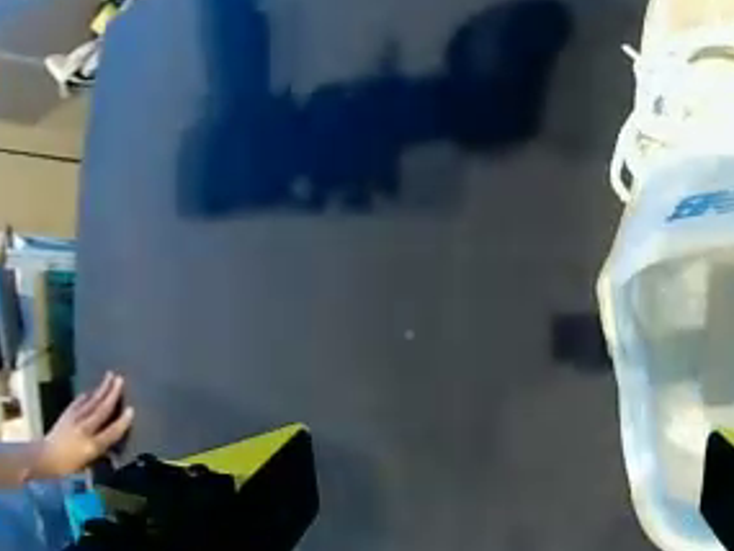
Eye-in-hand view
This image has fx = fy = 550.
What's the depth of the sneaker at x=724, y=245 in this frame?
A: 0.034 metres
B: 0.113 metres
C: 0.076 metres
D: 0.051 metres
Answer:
B
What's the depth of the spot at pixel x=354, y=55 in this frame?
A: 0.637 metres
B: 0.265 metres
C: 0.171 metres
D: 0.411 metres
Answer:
D
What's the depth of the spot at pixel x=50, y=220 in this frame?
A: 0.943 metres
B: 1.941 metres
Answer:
B
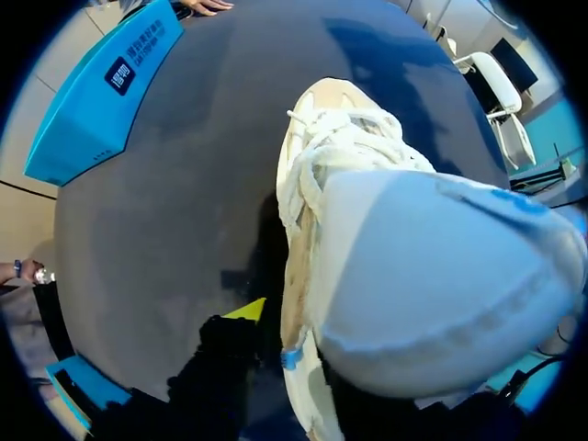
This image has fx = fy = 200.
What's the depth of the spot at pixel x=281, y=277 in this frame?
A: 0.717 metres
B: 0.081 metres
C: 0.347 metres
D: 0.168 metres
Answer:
D
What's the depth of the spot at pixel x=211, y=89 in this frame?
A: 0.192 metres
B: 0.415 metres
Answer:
A
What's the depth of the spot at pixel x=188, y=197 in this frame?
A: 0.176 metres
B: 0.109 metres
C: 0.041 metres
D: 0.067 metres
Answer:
A
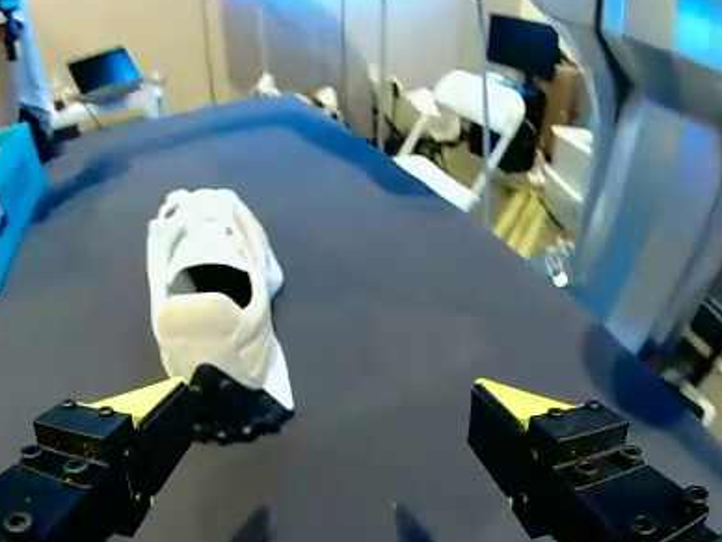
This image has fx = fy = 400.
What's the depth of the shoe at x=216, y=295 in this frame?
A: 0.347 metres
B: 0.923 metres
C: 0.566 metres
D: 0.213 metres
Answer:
D
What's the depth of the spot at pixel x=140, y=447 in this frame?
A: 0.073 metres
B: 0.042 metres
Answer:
A
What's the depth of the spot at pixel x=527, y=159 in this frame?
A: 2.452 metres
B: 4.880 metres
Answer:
A
